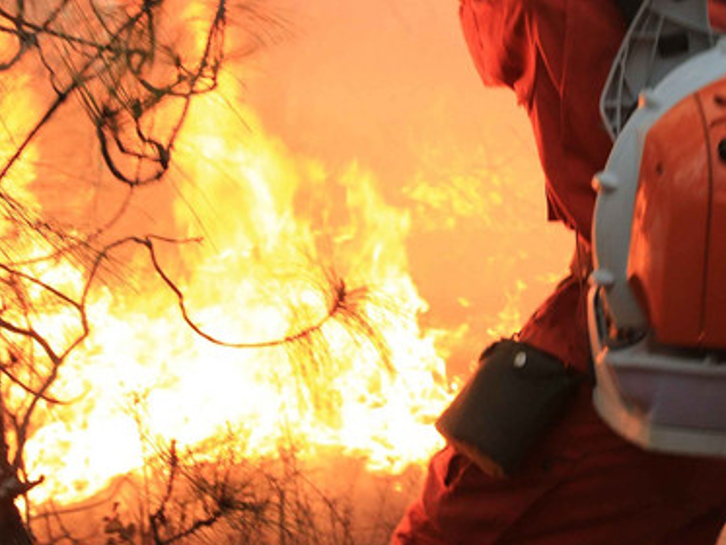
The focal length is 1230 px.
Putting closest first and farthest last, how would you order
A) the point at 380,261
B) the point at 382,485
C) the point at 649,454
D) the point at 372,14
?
1. the point at 649,454
2. the point at 382,485
3. the point at 380,261
4. the point at 372,14

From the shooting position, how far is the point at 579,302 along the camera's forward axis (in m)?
2.17

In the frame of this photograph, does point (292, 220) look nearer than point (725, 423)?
No

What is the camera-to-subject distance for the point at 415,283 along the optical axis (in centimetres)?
681

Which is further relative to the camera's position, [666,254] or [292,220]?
[292,220]

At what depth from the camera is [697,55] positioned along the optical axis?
1.89 meters

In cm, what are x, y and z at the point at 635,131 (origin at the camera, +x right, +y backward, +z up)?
(41, -182, 21)

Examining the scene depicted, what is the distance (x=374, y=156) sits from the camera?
6632 mm

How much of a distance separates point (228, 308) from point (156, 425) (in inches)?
26.2

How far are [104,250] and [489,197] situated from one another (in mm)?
4979

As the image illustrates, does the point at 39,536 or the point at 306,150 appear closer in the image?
the point at 39,536

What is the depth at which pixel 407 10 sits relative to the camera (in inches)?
290

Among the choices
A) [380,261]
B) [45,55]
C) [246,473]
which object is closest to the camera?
[45,55]

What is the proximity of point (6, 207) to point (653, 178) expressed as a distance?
1.29 m

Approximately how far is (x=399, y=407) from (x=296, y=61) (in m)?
2.17

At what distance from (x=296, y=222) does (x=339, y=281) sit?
2704mm

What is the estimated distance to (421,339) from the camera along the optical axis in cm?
586

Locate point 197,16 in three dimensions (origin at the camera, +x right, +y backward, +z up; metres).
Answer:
(-0.41, -3.05, 0.63)

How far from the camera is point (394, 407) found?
5519mm

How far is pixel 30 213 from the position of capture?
2.43 meters

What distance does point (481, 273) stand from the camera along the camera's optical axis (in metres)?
7.25

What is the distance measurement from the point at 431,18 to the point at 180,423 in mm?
3745

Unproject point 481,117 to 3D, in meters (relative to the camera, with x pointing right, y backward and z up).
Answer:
(0.72, -7.33, 0.93)
